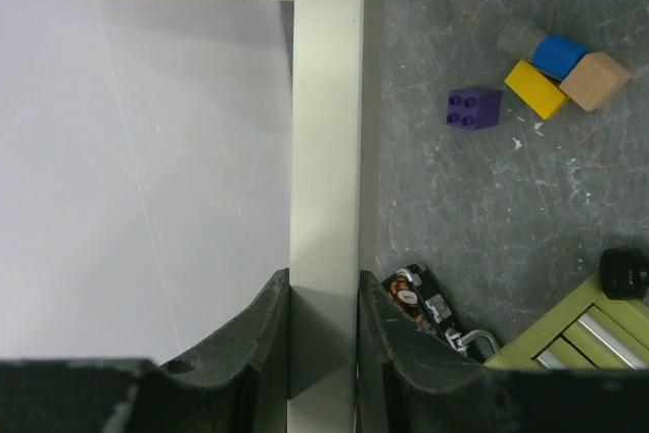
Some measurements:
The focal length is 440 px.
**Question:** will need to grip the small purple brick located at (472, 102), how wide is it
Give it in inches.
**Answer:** 1.9 in

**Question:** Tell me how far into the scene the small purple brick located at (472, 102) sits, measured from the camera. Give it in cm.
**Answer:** 38.5 cm

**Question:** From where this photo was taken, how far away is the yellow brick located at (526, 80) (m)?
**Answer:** 0.369 m

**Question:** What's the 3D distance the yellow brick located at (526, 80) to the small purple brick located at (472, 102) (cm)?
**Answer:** 4.6 cm

